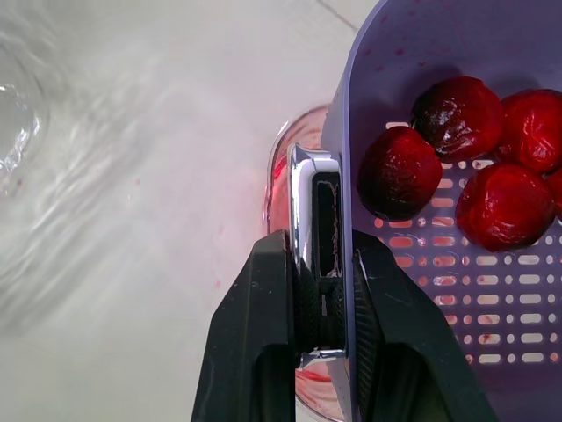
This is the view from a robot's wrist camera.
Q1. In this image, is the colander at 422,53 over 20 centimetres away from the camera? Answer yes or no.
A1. no

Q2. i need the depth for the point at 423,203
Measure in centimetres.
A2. 11.7 centimetres

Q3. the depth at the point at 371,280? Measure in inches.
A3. 2.7 inches

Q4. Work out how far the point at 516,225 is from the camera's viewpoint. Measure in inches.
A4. 4.6 inches

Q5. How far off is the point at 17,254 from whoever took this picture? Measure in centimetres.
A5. 20.4 centimetres

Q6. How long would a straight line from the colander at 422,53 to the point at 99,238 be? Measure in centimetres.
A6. 20.0 centimetres

